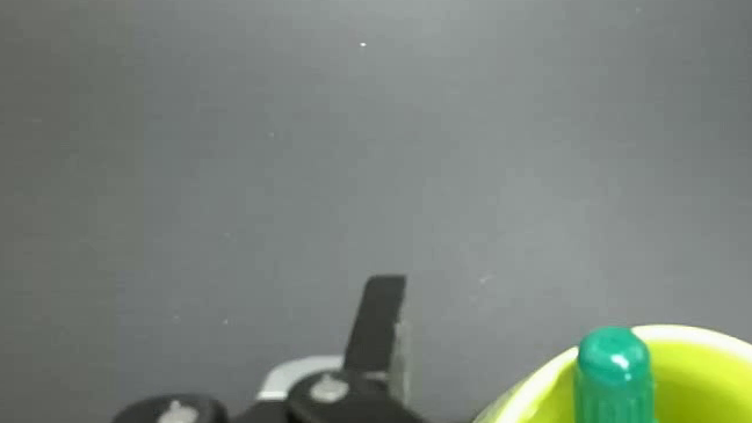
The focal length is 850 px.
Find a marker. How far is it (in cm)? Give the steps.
Pixel: (614, 371)
Edges: (574, 414), (653, 411)
Size in pixels = √((653 − 574)² + (414 − 411)²) = 79 px
True size ≈ 1.5 cm
Distance = focal length × true size ÷ size in pixels = 850 × 1.5 ÷ 79 = 16.1 cm
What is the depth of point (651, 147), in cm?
29.7
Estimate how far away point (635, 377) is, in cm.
16.2
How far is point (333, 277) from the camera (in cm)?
27.2
